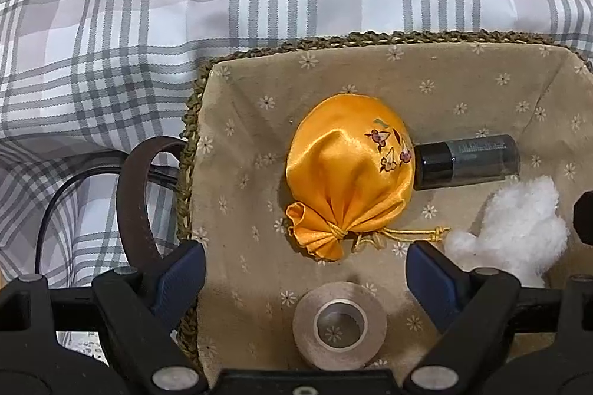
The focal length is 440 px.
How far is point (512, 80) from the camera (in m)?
0.245
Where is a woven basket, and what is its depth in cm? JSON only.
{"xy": [362, 42], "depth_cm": 22.8}
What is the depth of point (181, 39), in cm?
22.0
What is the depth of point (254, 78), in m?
0.227
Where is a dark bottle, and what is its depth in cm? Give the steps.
Location: (468, 160)
Edges: (462, 138), (468, 184)
Apparent size = √((468 − 462)² + (184 − 138)²) = 46 px
Real size ≈ 3.0 cm
Depth = focal length × real size ÷ apparent size = 440 × 3.0 ÷ 46 = 28.7 cm
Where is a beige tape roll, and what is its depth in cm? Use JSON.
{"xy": [338, 324], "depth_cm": 21.8}
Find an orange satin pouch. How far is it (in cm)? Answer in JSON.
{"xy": [351, 174], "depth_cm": 22.0}
